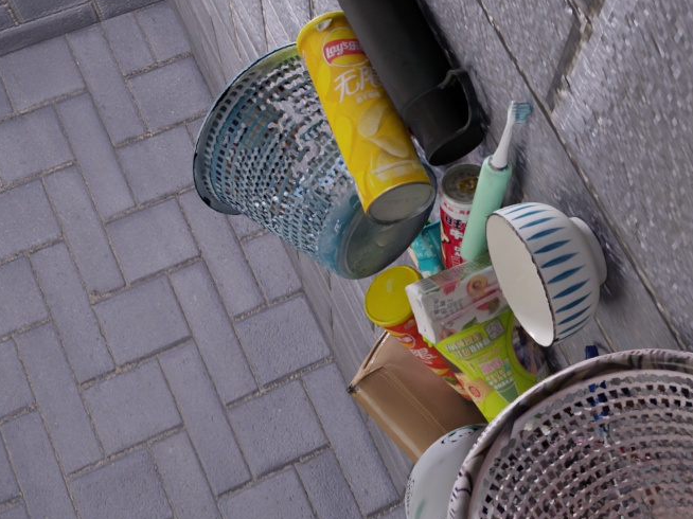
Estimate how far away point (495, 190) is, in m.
0.846
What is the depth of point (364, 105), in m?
0.907
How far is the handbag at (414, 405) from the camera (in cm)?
122.6
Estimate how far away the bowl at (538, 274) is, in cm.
77.5
